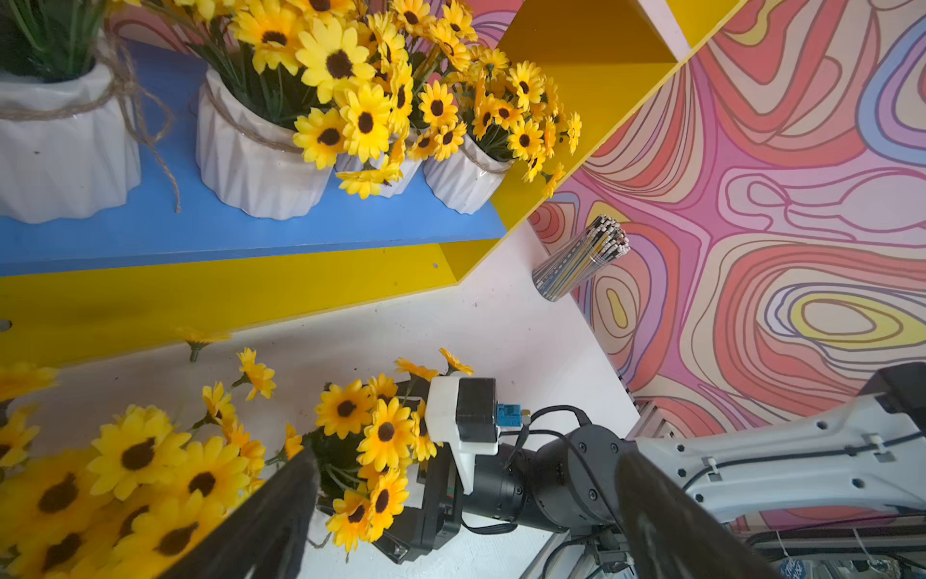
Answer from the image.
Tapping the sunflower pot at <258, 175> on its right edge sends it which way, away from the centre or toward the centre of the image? away from the centre
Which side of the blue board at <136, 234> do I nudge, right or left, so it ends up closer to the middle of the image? left
